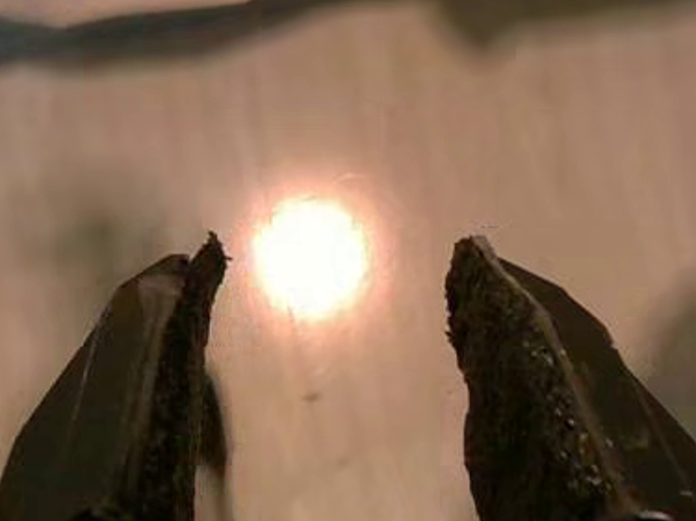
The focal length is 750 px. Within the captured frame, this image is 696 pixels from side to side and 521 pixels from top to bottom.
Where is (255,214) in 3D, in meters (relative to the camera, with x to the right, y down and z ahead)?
(-0.082, -0.041, 0.656)

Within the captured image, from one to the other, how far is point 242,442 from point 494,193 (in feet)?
0.977

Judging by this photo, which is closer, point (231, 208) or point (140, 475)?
point (140, 475)

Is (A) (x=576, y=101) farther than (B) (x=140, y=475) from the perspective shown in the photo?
Yes

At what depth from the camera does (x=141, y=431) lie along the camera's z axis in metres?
0.074

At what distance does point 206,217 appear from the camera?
2.139 feet

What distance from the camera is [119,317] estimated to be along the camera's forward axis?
0.287 ft

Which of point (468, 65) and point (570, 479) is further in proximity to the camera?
point (468, 65)

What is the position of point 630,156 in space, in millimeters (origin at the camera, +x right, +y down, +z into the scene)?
(241, -91, 677)

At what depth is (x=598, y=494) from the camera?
7.3 cm

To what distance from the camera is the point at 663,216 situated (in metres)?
0.679

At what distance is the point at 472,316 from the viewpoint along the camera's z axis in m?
0.109

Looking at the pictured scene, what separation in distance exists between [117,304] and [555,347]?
5.1cm

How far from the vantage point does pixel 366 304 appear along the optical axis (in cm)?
66.3

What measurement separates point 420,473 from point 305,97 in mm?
334

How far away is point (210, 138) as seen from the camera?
0.654 m

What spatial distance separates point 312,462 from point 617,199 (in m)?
0.340

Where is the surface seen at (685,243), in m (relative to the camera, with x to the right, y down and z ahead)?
(0.285, -0.016, 0.682)

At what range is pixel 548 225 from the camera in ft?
2.147
